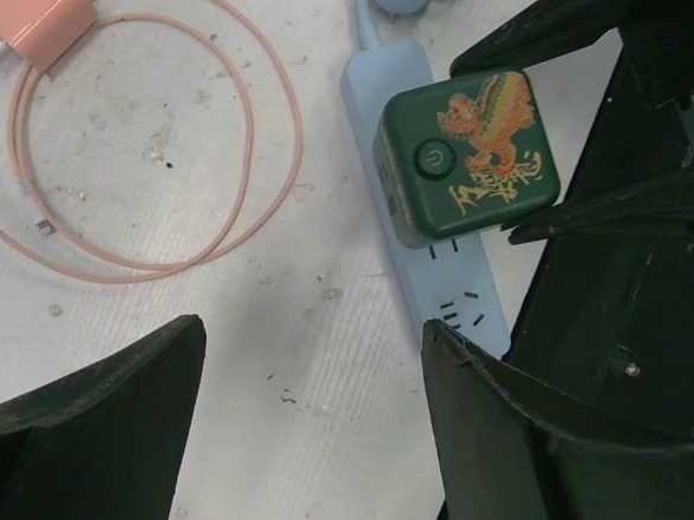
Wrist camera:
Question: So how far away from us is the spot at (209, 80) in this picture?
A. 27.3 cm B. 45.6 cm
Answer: A

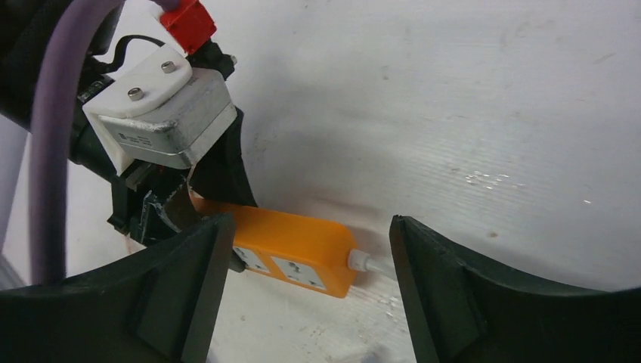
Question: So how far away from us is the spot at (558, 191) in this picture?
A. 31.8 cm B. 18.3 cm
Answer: B

